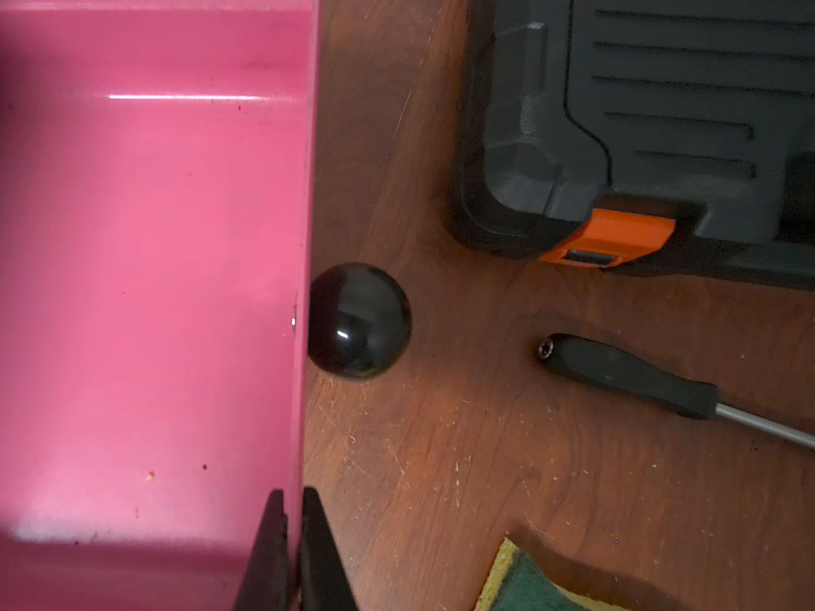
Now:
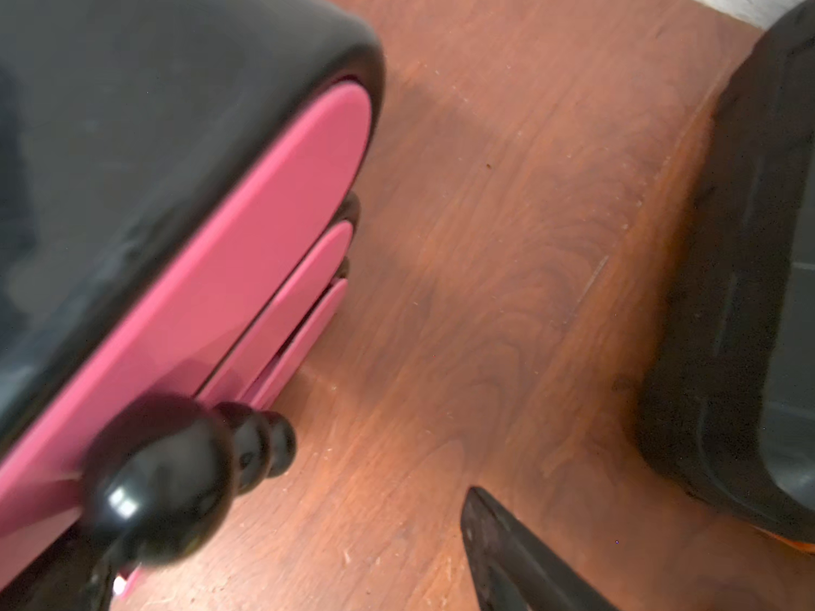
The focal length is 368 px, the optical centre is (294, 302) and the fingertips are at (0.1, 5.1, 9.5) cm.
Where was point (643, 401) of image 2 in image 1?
[448, 196]
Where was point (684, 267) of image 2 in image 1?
[463, 78]
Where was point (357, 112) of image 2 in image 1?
out of view
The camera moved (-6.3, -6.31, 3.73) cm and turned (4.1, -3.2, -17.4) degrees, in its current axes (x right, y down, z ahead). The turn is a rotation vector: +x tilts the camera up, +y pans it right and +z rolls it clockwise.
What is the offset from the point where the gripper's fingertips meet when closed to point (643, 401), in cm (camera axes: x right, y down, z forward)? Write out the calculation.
Same point in image 1: (448, 196)
Lens distortion: small
With the camera's turn undone = (448, 196) rotated by (-4.1, 3.2, 17.4) degrees = (492, 275)
Disparity in x = 492 - 643 = -151 px
Pixels from centre = 492 - 294 = 198 px
Depth = (focal length * move right - pixels from centre * move ahead) / disparity = (368 * (-6.3) - 198 * 3.73) / (-151) = (-2318.4 - 738.54) / (-151) = -3056.94 / (-151) = 20.2 cm
Right of the camera: about 19.3 cm
Down from the camera: about 5.1 cm
From the fingertips = (right, down, depth) - fingertips = (19.3, 5.1, 20.2) - (0.1, 5.1, 9.5) = (19.2, 0.0, 10.7) cm
Between the fingers? no
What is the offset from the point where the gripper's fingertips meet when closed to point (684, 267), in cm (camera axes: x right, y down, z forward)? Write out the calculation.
Same point in image 1: (463, 78)
Lens distortion: small
With the camera's turn undone = (463, 78) rotated by (-4.1, 3.2, 17.4) degrees = (538, 168)
Disparity in x = 538 - 684 = -146 px
Pixels from centre = 538 - 294 = 244 px
Depth = (focal length * move right - pixels from centre * move ahead) / disparity = (368 * (-6.3) - 244 * 3.73) / (-146) = (-2318.4 - 910.12) / (-146) = -3228.52 / (-146) = 22.1 cm
Right of the camera: about 23.6 cm
Down from the camera: about -1.9 cm
From the fingertips = (right, down, depth) - fingertips = (23.6, -1.9, 22.1) - (0.1, 5.1, 9.5) = (23.5, -7.0, 12.6) cm
Between the fingers? no
